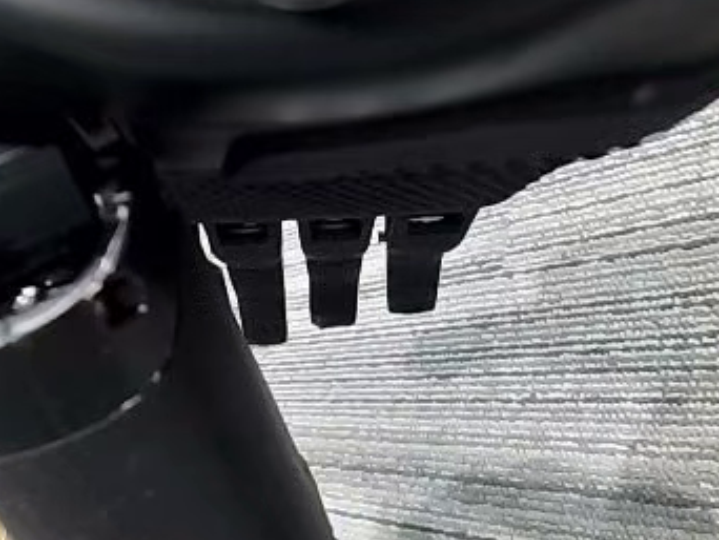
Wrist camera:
Input: Give the depth of pixel 387,36 relative to the camera. Answer in inches.
Output: 2 in
Input: Estimate how far from the lens pixel 247,381 is. Answer in inches.
Output: 3 in
Input: Please verify whether the lens is less than 3.4 in from pixel 186,450.
Output: Yes
Input: Where along the depth axis is pixel 162,339, counting from the camera (inches)?
Output: 2 in
Input: How far does pixel 333,181 lie from the point of view of this shot (inches)?
Output: 3 in
